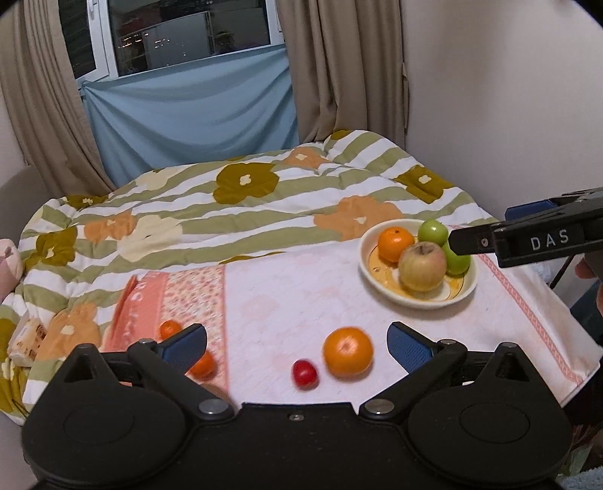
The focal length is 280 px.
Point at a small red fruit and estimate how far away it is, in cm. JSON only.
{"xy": [303, 373], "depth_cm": 29.6}
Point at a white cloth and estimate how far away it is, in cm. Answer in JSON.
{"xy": [286, 287], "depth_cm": 42.7}
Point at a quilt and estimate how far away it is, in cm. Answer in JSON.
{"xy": [241, 212], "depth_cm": 92.1}
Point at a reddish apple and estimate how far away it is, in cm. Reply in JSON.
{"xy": [421, 266], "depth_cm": 34.9}
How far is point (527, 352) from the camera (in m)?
0.281
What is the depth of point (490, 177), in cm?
92.9
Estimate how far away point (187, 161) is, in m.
1.450
